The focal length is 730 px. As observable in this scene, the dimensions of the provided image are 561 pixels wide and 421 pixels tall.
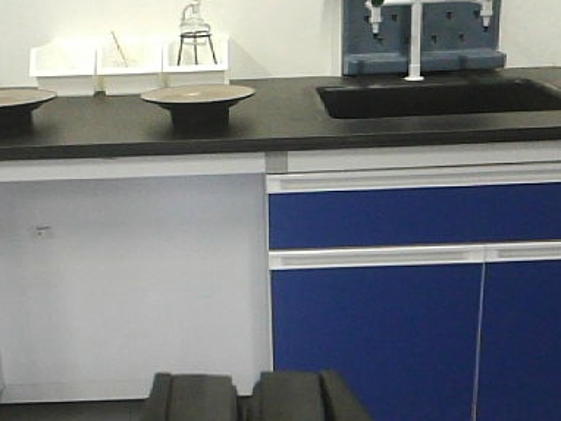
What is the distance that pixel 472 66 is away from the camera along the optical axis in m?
1.902

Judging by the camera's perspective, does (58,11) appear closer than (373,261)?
No

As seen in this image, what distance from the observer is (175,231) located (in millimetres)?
1720

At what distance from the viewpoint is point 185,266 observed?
1.748 m

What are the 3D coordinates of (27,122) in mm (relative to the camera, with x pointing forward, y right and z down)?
(1448, -509, -177)

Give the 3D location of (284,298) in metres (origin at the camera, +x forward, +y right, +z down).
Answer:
(1.376, 0.007, 0.168)

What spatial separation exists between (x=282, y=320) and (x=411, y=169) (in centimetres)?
37.4

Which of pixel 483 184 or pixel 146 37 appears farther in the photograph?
pixel 146 37

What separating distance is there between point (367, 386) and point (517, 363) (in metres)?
0.291

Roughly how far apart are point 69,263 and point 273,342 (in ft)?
2.006

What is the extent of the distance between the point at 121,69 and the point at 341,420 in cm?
174.2

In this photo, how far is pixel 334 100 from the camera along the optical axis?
1.779m

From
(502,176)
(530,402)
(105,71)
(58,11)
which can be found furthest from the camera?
(58,11)

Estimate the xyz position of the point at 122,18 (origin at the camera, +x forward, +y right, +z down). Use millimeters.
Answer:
(1933, -420, -511)

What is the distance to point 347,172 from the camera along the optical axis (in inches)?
51.48

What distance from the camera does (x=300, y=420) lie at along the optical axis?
100 millimetres

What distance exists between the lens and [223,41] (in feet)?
5.873

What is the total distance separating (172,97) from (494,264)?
0.695 metres

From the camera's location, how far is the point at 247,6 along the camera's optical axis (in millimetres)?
1936

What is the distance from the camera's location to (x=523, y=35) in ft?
6.561

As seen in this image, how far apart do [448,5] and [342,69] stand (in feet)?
1.021

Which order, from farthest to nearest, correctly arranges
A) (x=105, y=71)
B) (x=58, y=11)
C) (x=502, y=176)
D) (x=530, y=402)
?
(x=58, y=11) → (x=105, y=71) → (x=530, y=402) → (x=502, y=176)
